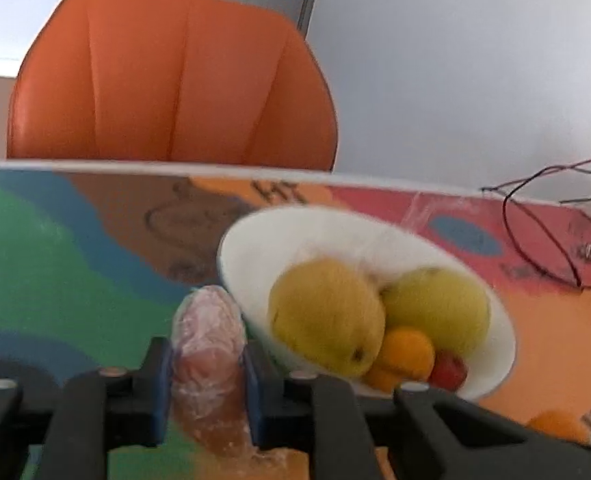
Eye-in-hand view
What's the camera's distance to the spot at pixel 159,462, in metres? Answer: roughly 0.21 m
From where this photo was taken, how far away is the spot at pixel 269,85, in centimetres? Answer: roughly 75 cm
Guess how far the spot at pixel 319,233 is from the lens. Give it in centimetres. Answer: roughly 39 cm
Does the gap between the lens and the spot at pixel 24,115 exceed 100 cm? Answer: no
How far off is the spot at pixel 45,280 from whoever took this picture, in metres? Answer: roughly 0.29 m
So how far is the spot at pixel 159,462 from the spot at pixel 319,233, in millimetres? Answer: roughly 222 mm
